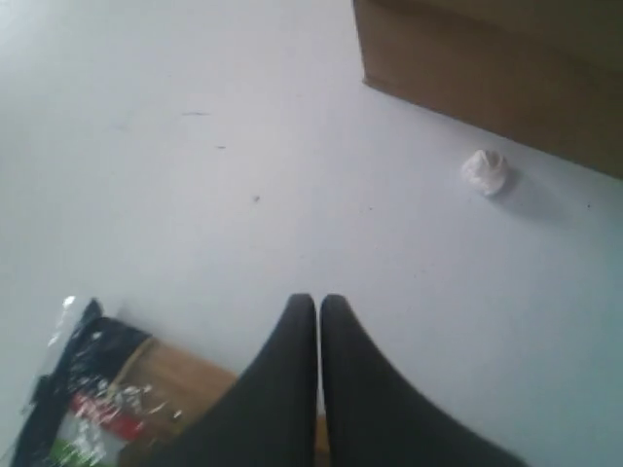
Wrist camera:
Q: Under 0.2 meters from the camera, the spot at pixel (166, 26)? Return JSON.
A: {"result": false}
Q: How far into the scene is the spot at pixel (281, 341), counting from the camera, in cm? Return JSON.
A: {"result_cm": 9.5}
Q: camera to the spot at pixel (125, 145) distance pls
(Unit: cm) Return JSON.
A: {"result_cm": 25.9}
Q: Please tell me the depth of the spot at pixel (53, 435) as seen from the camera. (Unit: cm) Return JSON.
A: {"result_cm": 20.6}
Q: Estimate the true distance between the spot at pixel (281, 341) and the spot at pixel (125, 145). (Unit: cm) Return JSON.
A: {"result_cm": 19.9}
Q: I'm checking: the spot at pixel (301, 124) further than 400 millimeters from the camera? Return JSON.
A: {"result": false}
